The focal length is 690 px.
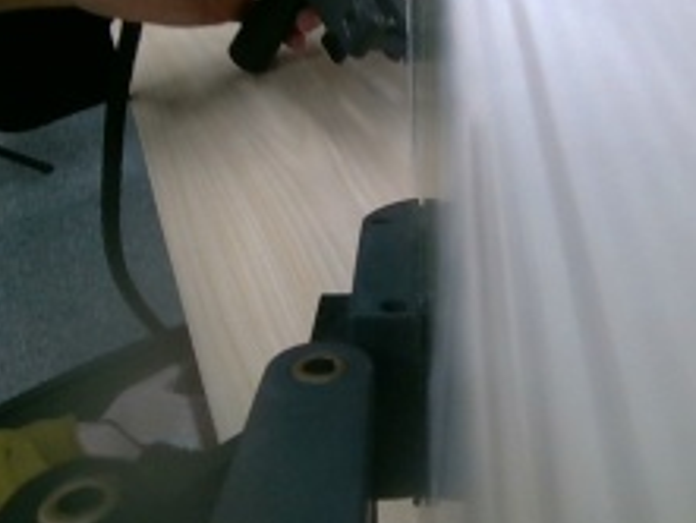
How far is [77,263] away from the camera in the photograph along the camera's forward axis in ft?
5.514

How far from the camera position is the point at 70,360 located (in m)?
1.463

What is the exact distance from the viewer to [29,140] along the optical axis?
2.150 m

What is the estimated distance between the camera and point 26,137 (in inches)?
85.27

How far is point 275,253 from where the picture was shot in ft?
0.935

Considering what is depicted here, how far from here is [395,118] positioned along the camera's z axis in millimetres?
328

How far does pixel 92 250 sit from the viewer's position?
1.699 m

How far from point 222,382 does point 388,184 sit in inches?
4.32

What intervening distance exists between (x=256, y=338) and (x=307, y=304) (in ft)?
0.073

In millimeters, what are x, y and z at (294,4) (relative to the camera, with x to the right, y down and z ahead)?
(-28, -135, 354)

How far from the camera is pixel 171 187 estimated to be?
0.336m

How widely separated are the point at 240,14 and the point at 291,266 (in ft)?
0.542

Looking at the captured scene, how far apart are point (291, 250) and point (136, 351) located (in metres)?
0.223

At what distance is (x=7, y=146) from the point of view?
2.138 meters

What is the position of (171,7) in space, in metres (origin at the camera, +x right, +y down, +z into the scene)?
(-0.089, -0.130, 0.350)

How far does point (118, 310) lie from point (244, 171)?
1292 millimetres

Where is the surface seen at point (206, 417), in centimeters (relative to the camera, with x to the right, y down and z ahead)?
(-6.6, 7.3, 33.4)

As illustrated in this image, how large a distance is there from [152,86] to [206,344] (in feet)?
0.692
